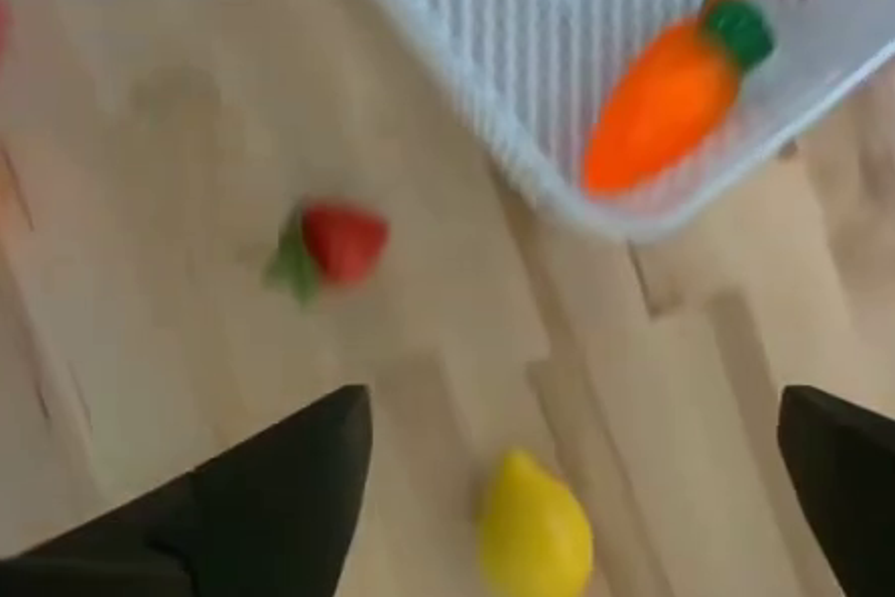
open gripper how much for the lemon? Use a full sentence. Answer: Measured across, the lemon comes to 50 millimeters.
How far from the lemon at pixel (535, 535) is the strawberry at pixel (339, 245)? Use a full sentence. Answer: In the real scene, the strawberry and the lemon are separated by 127 millimeters, point to point.
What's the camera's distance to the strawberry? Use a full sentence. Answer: Relative to the camera, the strawberry sits at a depth of 240 millimeters.
